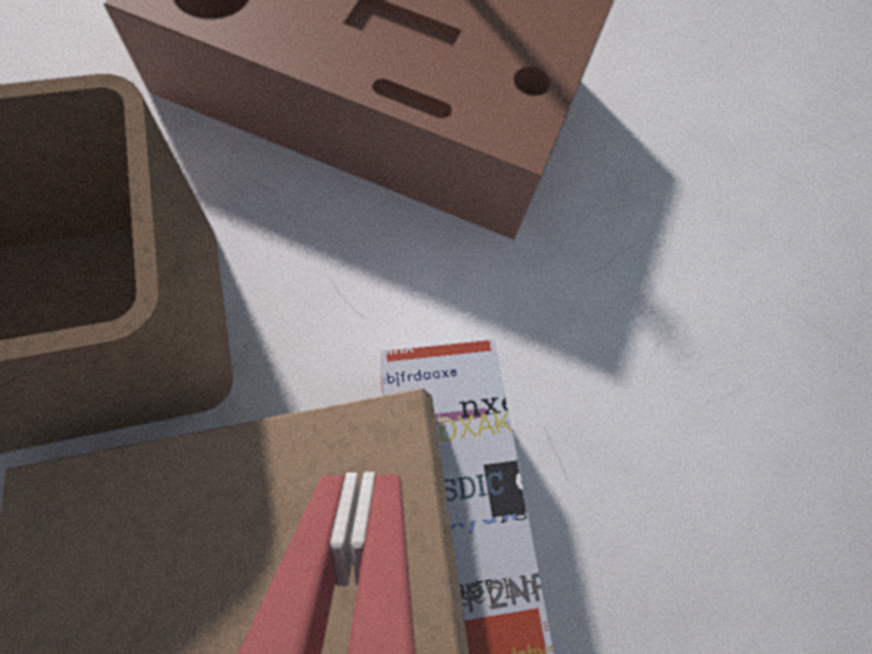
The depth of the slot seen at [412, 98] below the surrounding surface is 0.4 centimeters.
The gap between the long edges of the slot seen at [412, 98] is 0.7 centimeters.
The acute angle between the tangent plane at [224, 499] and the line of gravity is 72°.
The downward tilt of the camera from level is 68°.
